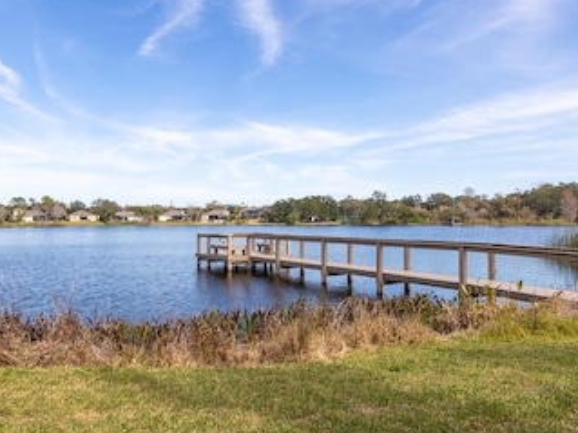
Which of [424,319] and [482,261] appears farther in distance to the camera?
[482,261]

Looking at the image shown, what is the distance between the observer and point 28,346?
8.04 metres

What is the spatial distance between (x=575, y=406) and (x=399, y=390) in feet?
5.14

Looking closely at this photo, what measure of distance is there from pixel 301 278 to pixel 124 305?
976cm

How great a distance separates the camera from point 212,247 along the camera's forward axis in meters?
30.1

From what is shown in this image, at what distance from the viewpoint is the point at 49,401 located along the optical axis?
553 centimetres

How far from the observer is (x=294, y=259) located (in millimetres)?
26440

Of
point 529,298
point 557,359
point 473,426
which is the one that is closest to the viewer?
point 473,426

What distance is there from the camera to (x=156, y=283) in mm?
22497

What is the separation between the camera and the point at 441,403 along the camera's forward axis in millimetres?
5333

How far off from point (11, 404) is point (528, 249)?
1177cm

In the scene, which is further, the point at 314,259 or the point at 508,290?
the point at 314,259

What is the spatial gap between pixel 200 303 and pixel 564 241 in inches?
577

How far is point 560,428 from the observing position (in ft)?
15.0

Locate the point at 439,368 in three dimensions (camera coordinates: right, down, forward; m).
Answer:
(1.78, 1.82, 6.86)

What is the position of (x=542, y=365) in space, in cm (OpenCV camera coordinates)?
(303, 179, 696)

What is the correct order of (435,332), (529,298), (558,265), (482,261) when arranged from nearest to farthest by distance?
(435,332) < (529,298) < (558,265) < (482,261)

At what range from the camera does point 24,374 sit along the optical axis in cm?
678

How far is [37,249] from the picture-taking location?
43.1 m

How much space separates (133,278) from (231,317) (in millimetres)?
14035

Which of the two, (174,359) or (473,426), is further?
(174,359)

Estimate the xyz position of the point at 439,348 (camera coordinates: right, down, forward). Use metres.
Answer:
(2.16, 1.93, 8.35)

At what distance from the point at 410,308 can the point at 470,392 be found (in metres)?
6.84
